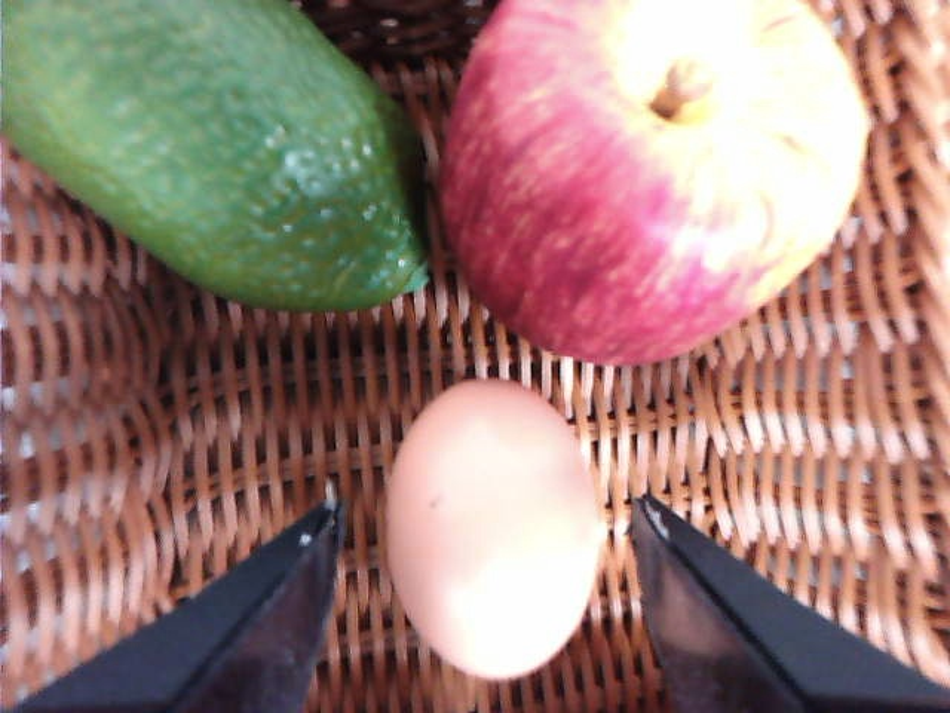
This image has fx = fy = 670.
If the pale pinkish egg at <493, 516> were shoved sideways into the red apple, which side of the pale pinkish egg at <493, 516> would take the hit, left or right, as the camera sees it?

right

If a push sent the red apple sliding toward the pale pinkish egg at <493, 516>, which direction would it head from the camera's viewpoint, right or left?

left

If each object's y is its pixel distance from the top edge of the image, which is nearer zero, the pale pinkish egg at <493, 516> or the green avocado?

the green avocado

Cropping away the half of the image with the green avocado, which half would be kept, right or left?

right

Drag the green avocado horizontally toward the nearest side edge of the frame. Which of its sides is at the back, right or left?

right

